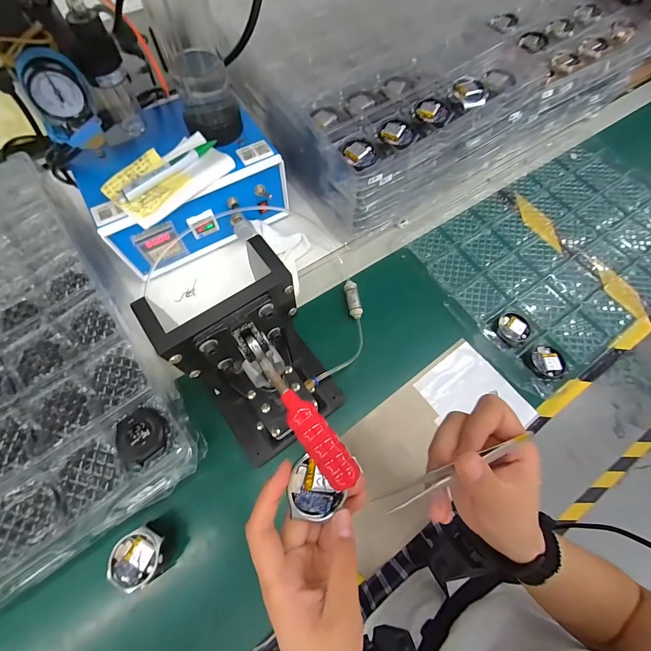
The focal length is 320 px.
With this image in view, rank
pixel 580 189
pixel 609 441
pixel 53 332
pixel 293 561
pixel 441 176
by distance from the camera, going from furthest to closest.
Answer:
pixel 609 441 > pixel 580 189 > pixel 441 176 > pixel 53 332 > pixel 293 561

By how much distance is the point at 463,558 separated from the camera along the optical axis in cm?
25.5

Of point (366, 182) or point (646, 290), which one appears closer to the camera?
point (366, 182)

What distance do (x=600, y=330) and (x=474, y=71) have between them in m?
0.39

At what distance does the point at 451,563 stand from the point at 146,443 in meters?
0.28

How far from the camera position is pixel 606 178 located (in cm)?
54.7

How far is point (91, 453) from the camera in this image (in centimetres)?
30.5

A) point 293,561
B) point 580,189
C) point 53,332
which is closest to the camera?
point 293,561

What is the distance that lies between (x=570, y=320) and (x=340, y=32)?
1.718 ft

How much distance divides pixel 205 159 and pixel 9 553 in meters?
0.42

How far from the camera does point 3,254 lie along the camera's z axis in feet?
1.26

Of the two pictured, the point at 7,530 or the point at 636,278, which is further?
the point at 636,278

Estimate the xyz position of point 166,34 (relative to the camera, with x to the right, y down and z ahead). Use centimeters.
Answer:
(-16.0, -29.4, 32.4)

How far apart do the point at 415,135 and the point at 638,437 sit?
1.30 m

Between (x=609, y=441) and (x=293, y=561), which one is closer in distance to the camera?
(x=293, y=561)

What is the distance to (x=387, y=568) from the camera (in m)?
0.46

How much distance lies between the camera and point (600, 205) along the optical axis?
0.53m

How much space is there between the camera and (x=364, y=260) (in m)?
0.48

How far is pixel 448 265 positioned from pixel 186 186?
1.213 ft

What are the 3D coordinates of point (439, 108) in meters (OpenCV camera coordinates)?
(0.145, -0.276, 0.408)

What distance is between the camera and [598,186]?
0.54 metres

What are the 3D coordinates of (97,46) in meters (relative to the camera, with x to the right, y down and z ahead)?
(-0.209, -0.257, 0.295)

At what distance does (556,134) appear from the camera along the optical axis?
574mm
